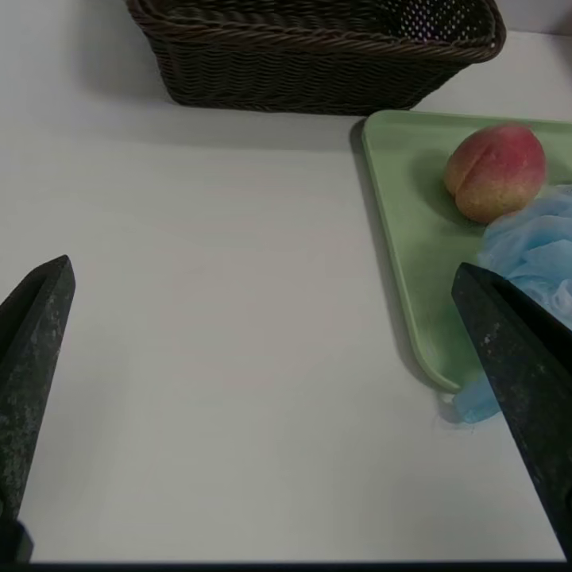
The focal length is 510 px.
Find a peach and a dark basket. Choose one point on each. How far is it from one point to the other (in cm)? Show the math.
Peach: pixel (496, 169), depth ≈ 37.2 cm
Dark basket: pixel (306, 56), depth ≈ 39.3 cm
Gap across the image ≈ 16.4 cm
Depth gap = 39.3 − 37.2 = 2.1 cm
Straight-line distance = √(gap across the image² + depth gap²) = √(16.4² + 2.1²) = 16.5 cm
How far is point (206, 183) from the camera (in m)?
0.410
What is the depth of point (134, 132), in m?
0.430
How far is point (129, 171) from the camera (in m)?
0.407
